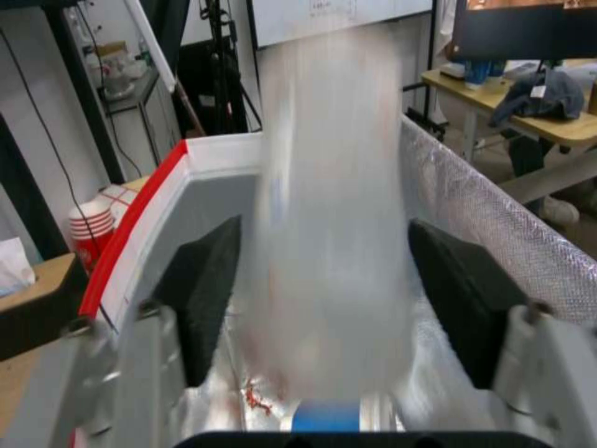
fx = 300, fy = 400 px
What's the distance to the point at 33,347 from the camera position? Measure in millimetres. That's 549 millimetres.
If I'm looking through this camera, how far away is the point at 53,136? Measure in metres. It's about 0.888 metres away.
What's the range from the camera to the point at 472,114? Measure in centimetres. About 116.1 centimetres from the camera.
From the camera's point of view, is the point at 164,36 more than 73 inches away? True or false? false
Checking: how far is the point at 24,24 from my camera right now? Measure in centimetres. Roughly 83.8 centimetres.
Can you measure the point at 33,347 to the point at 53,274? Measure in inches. That's roughly 4.0 inches.
